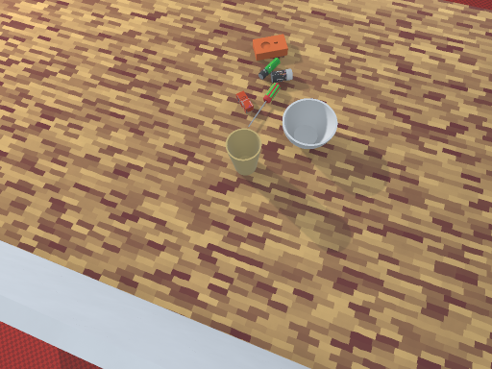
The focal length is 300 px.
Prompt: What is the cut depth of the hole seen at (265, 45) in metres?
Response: around 0.004 metres

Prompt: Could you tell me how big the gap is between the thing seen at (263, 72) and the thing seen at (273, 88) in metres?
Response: around 0.029 metres

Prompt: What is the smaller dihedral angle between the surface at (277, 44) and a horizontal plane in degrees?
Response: around 0 deg

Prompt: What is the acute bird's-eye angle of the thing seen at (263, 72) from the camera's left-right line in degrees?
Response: around 48 deg

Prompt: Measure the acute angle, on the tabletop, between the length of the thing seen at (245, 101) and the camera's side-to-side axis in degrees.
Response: around 61 deg

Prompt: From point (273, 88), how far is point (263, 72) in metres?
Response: around 0.056 metres

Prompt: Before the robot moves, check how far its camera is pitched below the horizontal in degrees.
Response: around 70 deg

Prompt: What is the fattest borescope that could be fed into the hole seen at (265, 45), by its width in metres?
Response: around 0.025 metres

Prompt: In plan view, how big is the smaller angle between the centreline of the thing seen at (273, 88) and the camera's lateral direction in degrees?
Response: around 59 deg

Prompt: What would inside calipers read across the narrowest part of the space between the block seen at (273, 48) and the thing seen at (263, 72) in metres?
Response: around 0.013 metres

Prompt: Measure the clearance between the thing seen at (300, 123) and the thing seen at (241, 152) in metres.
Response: around 0.066 metres

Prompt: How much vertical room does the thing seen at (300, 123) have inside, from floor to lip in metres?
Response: around 0.060 metres

